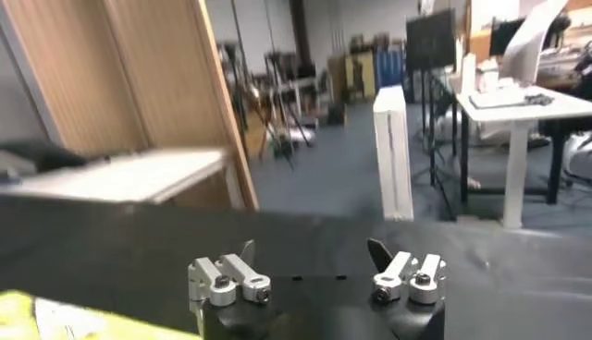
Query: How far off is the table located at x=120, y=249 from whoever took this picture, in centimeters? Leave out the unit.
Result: 61.4
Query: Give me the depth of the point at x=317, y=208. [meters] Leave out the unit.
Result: 2.501
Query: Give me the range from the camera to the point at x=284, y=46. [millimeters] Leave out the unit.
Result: 6611
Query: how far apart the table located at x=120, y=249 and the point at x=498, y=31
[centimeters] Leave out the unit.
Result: 401.9
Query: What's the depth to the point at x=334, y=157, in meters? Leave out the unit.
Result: 3.698
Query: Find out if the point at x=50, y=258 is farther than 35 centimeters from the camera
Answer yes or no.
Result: yes
